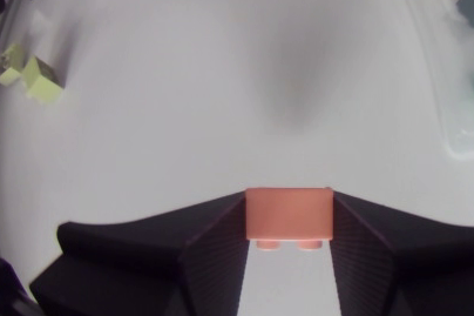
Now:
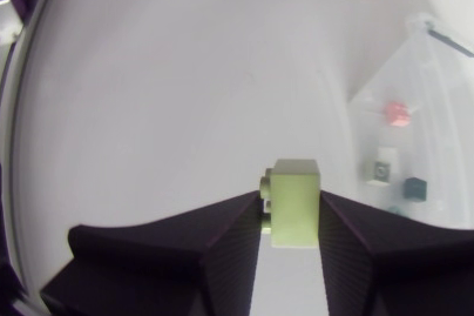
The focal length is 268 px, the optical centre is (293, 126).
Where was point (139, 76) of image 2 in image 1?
out of view
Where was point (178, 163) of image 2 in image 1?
[130, 30]
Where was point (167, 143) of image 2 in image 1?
[121, 13]
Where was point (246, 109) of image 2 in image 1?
out of view
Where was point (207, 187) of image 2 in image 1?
[162, 48]
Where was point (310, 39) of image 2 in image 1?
out of view
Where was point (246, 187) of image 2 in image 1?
[222, 38]
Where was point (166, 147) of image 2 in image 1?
[119, 17]
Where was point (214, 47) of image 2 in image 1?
out of view
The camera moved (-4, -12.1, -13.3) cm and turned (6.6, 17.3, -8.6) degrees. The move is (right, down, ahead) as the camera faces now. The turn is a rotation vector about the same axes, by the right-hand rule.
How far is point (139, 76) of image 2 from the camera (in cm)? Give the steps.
Same point in image 1: out of view, so can't triangulate
Depth by eye ≈ 28.2 cm
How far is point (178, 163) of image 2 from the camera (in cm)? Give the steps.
Same point in image 1: (130, 30)
Lens distortion: too large to triangulate
Depth by eye ≈ 27.1 cm
